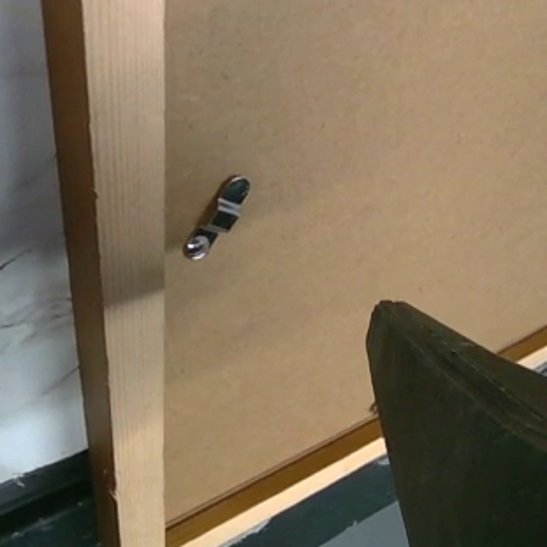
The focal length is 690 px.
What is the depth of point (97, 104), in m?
0.119
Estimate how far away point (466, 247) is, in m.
0.235
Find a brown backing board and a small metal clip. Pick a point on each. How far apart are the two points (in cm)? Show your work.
Brown backing board: at (463, 21), depth ≈ 17.3 cm
Small metal clip: at (224, 215), depth ≈ 16.2 cm
Offset across the image ≈ 7.8 cm
Depth offset = 17.3 - 16.2 = 1.1 cm
Distance = √(offset across the image² + depth offset²) = √(7.8² + 1.1²) = 7.9 cm
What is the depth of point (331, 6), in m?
0.149
